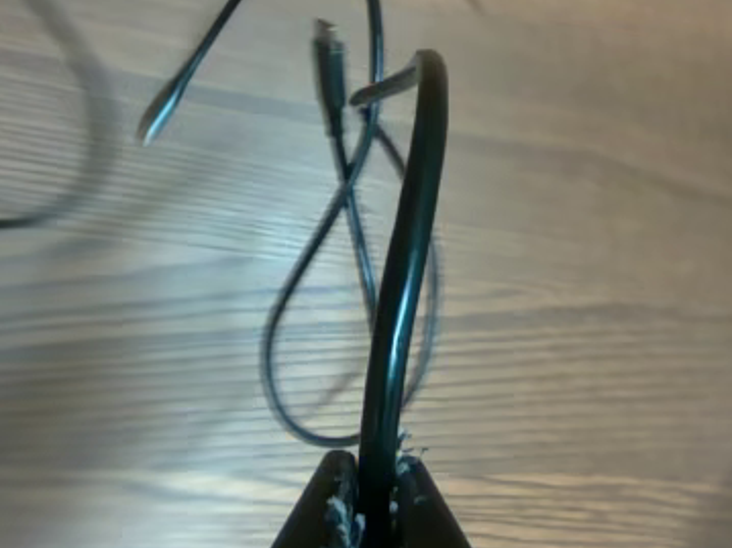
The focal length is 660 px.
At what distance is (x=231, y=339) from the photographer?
1.176 ft

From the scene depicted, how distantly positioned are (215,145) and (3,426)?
0.567 ft

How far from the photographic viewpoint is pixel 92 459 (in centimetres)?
33.7

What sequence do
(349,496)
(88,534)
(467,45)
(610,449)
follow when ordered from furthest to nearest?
(610,449) → (467,45) → (88,534) → (349,496)

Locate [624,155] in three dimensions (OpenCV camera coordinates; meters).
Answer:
(0.176, -0.080, 0.441)

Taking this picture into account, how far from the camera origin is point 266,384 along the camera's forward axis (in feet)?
1.196

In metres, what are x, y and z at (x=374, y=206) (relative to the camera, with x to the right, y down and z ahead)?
(0.005, -0.039, 0.383)

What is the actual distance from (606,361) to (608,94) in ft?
0.587

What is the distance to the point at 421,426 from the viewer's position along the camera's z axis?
0.395 m

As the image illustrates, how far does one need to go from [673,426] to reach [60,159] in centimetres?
42.2

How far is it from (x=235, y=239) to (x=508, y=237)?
16.9 centimetres

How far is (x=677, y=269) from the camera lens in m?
0.458

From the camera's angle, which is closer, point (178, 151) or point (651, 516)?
point (178, 151)

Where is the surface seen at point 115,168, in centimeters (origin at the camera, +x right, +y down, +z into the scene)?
(-12.7, -5.4, 33.7)

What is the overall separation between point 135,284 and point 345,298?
0.370 feet

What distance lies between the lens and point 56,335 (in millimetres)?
330

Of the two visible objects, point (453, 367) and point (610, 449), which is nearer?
point (453, 367)

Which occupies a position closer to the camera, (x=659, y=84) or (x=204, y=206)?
(x=204, y=206)

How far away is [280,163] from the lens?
0.365 meters

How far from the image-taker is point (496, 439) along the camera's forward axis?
412 millimetres

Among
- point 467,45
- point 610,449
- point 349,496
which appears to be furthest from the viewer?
point 610,449

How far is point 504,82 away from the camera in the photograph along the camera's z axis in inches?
16.14

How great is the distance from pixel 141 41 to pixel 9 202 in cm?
10.4
